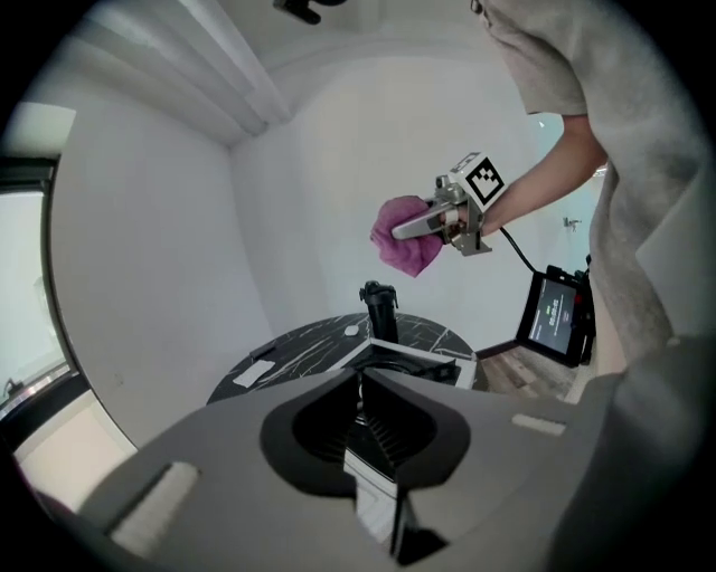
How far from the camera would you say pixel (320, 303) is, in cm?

about 110.0cm

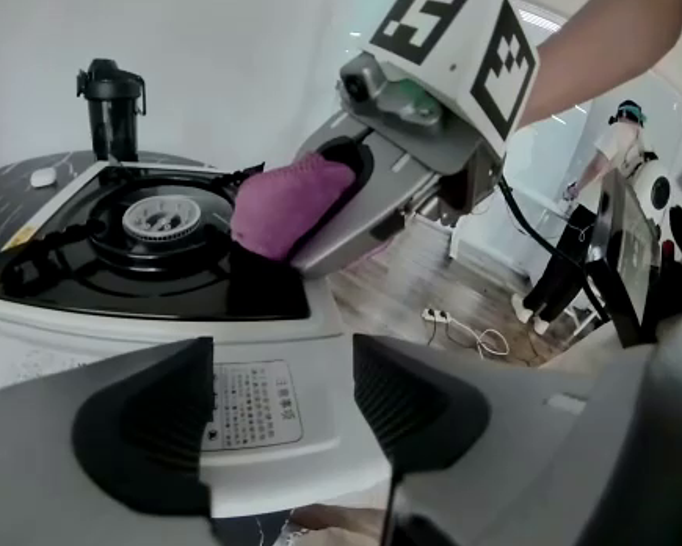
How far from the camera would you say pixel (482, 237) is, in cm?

about 235.4cm

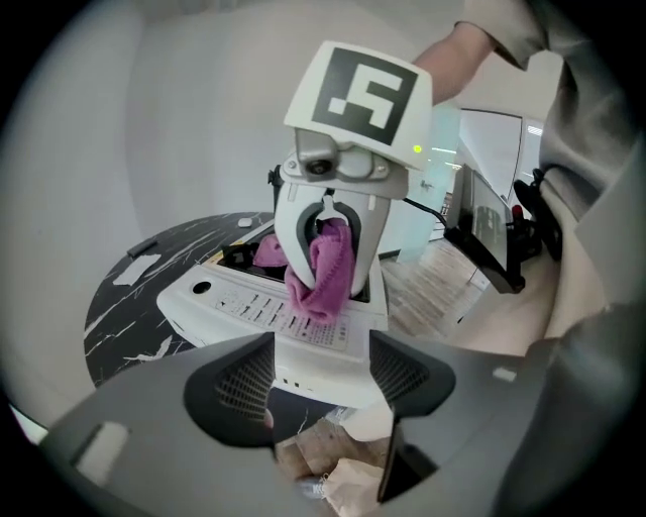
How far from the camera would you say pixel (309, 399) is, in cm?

about 13.2cm

